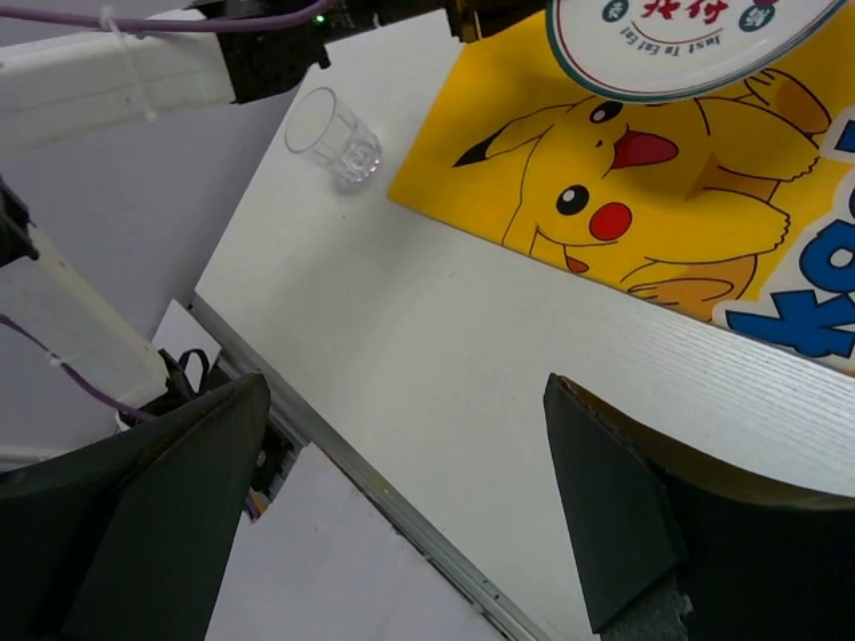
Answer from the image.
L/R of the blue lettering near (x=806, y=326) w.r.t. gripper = right
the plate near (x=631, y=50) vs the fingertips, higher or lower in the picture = higher
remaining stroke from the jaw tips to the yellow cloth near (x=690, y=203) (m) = 0.248
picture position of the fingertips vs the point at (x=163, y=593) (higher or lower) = higher
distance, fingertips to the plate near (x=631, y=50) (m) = 0.314
